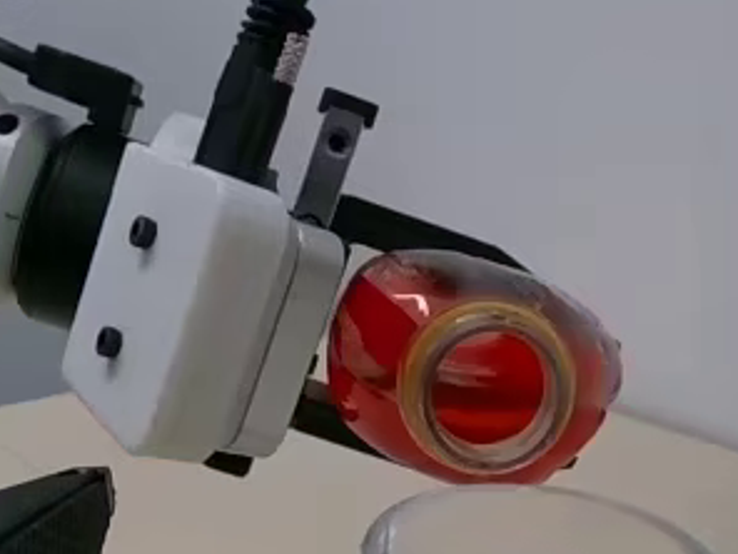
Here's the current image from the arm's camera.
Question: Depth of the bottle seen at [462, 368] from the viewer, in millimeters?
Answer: 187mm

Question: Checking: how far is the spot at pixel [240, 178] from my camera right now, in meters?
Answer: 0.187m

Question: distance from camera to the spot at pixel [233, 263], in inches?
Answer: 6.6in

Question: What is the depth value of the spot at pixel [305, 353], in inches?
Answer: 7.4in

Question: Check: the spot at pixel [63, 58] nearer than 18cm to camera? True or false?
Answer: False

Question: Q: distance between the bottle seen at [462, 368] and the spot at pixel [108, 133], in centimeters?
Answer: 10.7cm

